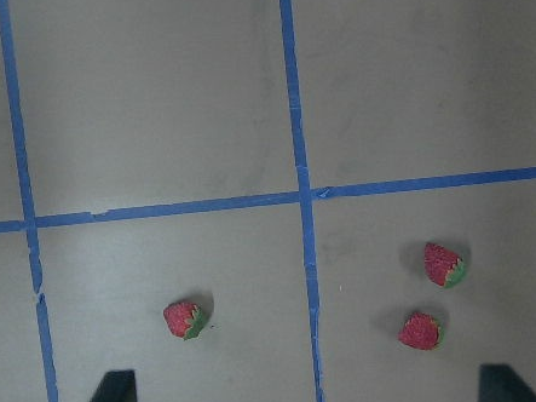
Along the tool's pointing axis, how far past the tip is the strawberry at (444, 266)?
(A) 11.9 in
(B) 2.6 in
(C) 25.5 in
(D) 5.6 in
A
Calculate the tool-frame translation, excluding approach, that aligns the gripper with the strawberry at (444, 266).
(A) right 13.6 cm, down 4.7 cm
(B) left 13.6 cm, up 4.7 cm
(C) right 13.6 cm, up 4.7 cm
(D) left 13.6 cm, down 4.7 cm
A
